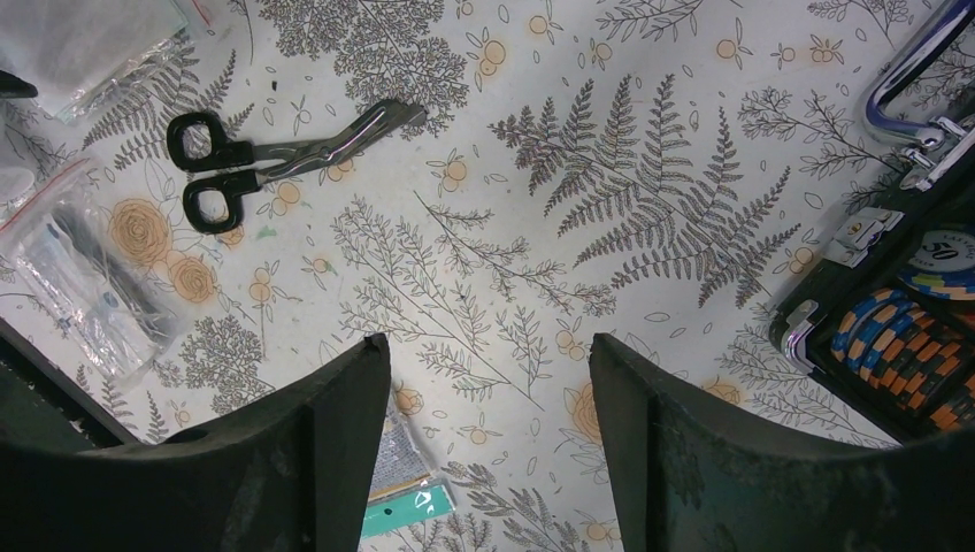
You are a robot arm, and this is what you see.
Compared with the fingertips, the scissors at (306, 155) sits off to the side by 0.098 m left.
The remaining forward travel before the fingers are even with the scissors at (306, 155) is 0.137 m.
